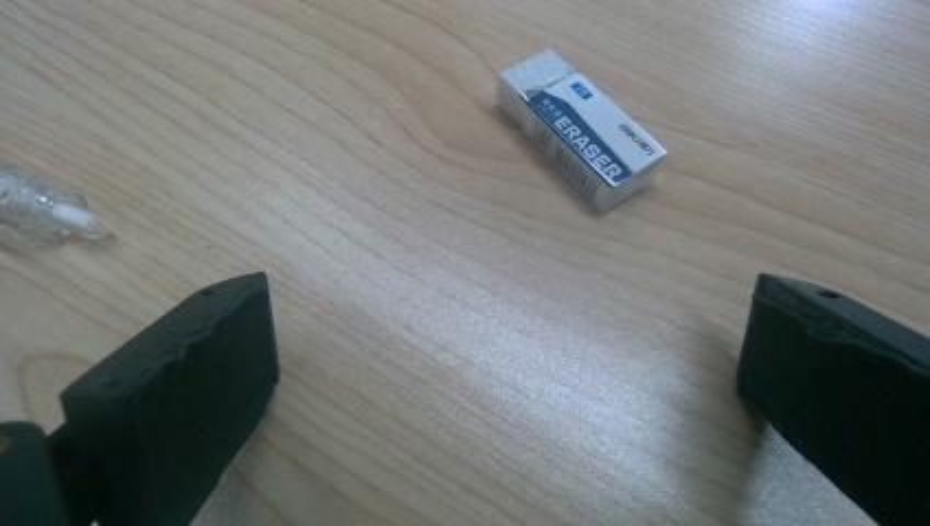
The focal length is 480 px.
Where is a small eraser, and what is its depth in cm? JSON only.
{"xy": [606, 152], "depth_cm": 10.9}
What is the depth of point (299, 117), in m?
0.128
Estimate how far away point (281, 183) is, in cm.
11.8
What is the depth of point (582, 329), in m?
0.102
